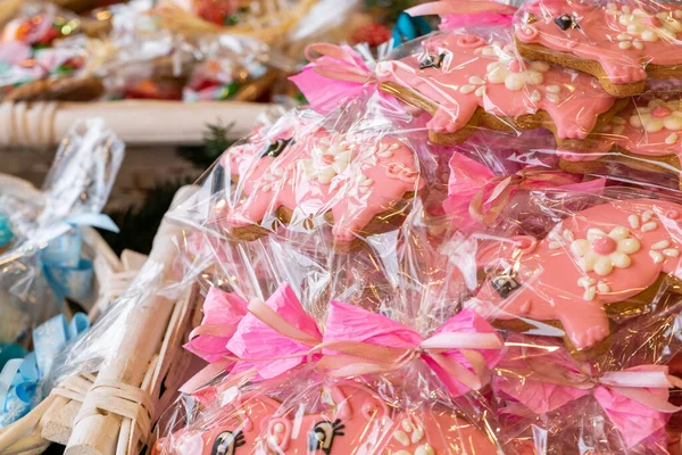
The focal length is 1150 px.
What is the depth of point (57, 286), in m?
0.669
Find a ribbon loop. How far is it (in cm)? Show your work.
Position in the image: (339, 63)
Edge pixels: (306, 50), (375, 79)
Size in the image = sqrt((375 - 306)^2 + (79 - 50)^2) = 75 px
Real size ≈ 3.7 cm
Distance = focal length * real size / size in the image = 1150 * 3.7 / 75 = 56.7 cm
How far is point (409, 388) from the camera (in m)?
0.487
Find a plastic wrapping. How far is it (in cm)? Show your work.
Position in the image: (315, 178)
Edge pixels: (172, 214), (415, 157)
Size in the image = sqrt((415 - 172)^2 + (214 - 157)^2) = 250 px
Real size ≈ 11.5 cm
Distance = focal length * real size / size in the image = 1150 * 11.5 / 250 = 52.9 cm
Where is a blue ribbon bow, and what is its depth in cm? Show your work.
Position in the image: (71, 257)
Edge pixels: (57, 300), (84, 214)
Size in the image = sqrt((84 - 57)^2 + (300 - 214)^2) = 90 px
Real size ≈ 5.2 cm
Distance = focal length * real size / size in the image = 1150 * 5.2 / 90 = 66.4 cm
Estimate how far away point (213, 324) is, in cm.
52.3
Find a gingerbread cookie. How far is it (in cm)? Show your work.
Position in the image: (495, 91)
Edge pixels: (376, 68), (622, 107)
Size in the image = sqrt((622 - 376)^2 + (107 - 68)^2) = 249 px
Real size ≈ 10.9 cm
Distance = focal length * real size / size in the image = 1150 * 10.9 / 249 = 50.3 cm
